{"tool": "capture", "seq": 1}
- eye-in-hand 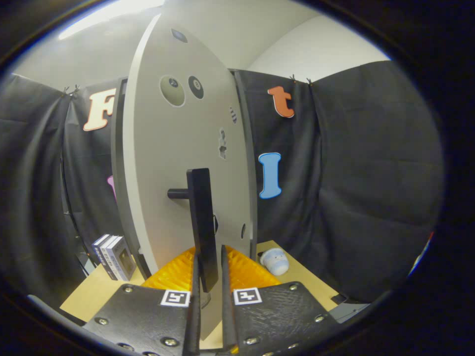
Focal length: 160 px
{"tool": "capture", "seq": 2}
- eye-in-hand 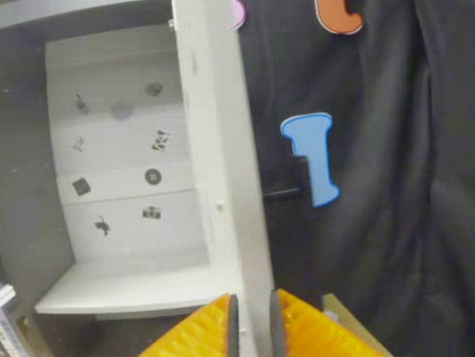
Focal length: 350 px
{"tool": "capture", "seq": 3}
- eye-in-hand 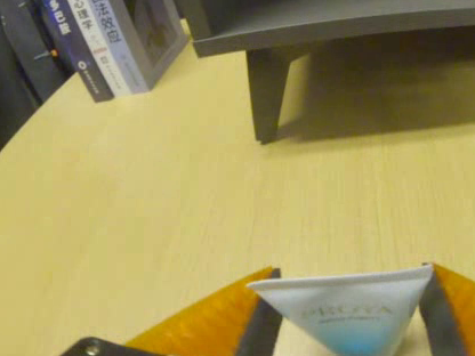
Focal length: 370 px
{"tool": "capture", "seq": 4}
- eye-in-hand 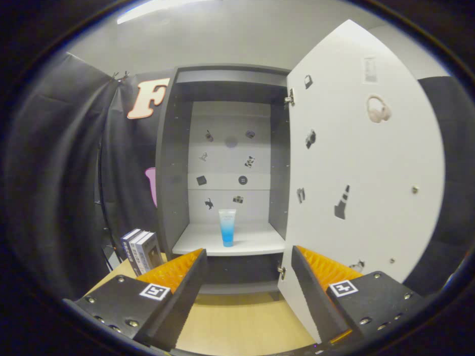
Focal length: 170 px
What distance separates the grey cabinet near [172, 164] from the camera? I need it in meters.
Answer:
0.47 m.
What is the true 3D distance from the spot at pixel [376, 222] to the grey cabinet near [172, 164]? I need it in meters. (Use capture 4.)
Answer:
0.50 m.
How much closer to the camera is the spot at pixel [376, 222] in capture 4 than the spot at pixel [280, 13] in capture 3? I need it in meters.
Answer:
0.10 m.
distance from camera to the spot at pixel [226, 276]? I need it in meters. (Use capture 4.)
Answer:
0.51 m.
